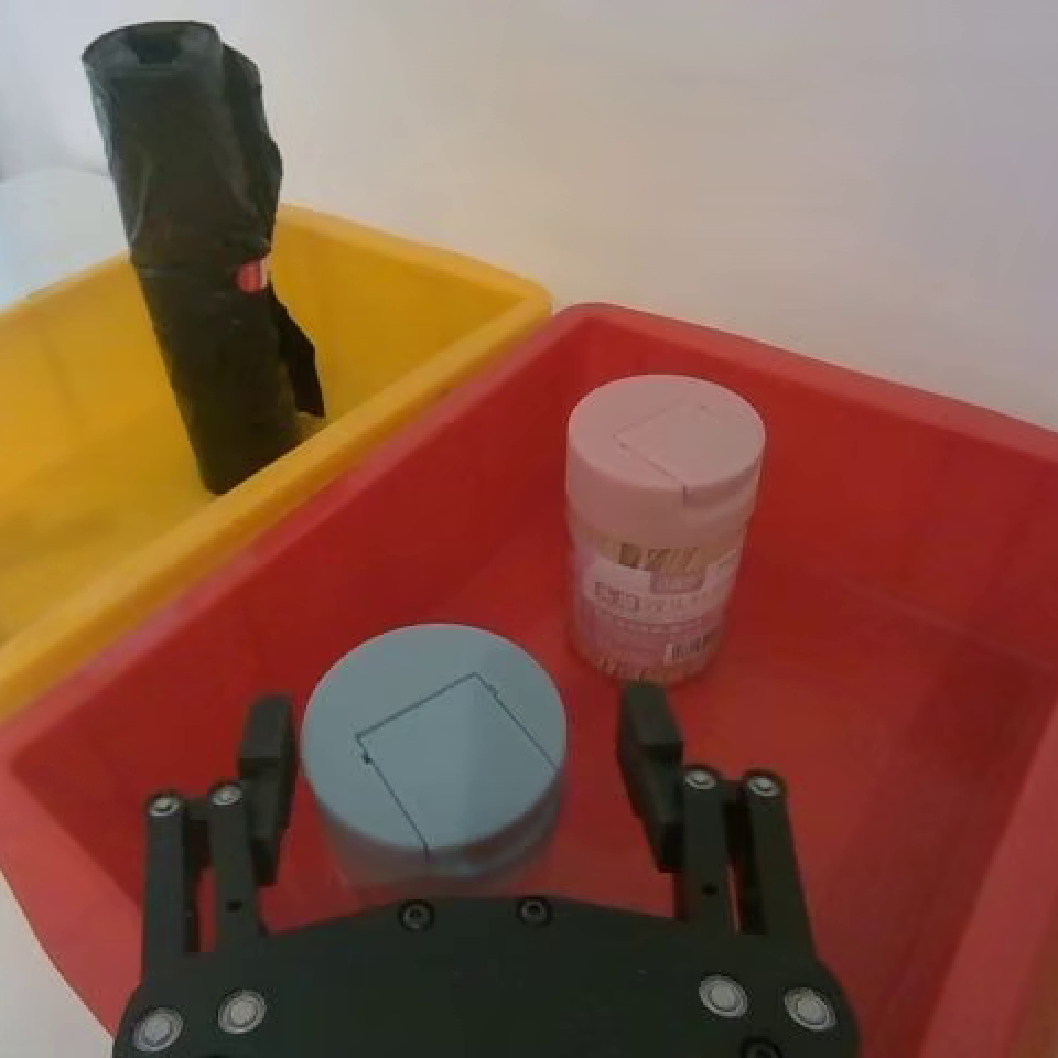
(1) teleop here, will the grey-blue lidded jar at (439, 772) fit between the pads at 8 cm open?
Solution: Yes
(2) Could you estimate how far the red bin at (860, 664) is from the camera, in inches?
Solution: Approximately 10.1 in.
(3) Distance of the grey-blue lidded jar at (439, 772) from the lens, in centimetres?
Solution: It's 15.2 cm away.
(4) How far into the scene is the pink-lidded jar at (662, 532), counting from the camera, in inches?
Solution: Close to 8.4 in.
